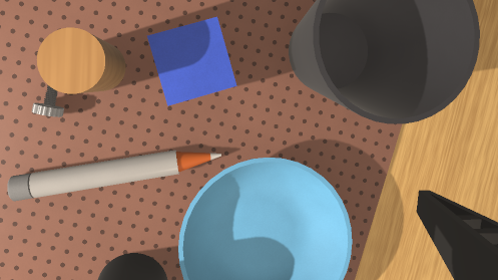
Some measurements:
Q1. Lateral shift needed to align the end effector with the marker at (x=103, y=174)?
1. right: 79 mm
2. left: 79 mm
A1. 2.

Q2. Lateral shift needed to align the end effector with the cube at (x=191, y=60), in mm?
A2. left: 18 mm

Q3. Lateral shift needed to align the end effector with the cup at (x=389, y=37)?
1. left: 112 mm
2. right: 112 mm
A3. 2.

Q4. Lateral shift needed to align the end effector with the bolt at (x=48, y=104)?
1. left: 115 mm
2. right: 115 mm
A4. 1.

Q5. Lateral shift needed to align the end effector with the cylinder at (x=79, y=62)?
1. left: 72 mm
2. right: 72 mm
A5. 1.

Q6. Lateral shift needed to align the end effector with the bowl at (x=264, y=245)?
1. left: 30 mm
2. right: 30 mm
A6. 2.

